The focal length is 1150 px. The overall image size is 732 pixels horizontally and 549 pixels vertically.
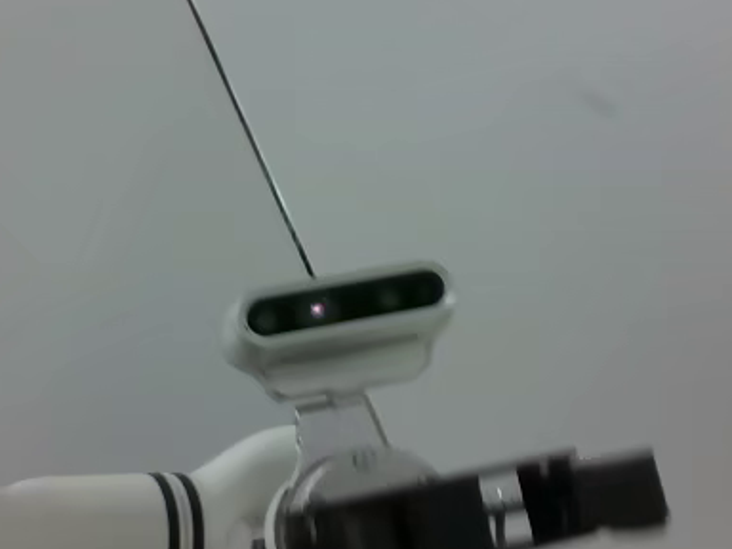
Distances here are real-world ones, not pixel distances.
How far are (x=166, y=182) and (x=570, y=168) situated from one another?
28.1 cm

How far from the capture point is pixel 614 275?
2.644 ft

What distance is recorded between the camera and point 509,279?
0.801 m

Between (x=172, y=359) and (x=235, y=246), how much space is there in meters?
0.087

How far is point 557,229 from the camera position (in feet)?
2.647

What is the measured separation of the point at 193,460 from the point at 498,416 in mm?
208

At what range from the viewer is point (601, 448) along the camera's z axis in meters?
0.793

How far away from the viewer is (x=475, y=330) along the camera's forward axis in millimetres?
796

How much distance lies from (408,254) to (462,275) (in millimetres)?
39

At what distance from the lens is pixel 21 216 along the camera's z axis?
2.519ft

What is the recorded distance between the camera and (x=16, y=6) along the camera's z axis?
779 millimetres

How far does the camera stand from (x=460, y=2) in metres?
0.819

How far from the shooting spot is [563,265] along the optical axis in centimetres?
80.4

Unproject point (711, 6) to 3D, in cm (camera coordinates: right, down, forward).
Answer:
(24.4, -19.0, 83.0)

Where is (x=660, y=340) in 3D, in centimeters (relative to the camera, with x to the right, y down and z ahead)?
(20.0, 4.5, 80.3)

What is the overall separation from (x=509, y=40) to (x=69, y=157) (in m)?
0.318

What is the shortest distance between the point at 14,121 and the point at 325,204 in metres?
0.219

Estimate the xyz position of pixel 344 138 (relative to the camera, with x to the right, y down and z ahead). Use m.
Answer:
(-0.015, -0.095, 0.802)
